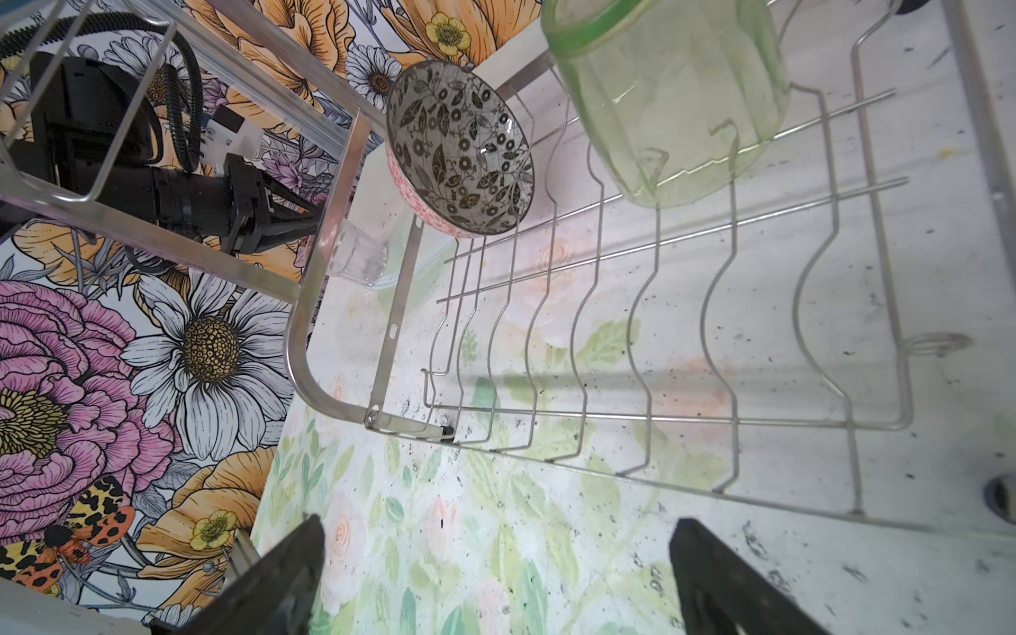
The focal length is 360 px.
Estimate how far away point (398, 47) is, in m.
0.551
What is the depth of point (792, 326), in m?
0.179
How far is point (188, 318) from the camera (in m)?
0.591
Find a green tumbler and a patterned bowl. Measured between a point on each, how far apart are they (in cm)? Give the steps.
Green tumbler: pixel (670, 93), depth ~ 13.5 cm
Patterned bowl: pixel (459, 148), depth ~ 29.5 cm
Offset in the image plane ~ 11.4 cm
Depth offset = 29.5 - 13.5 = 16.0 cm
Total distance = sqrt(offset in the image plane**2 + depth offset**2) = sqrt(11.4**2 + 16.0**2) = 19.6 cm
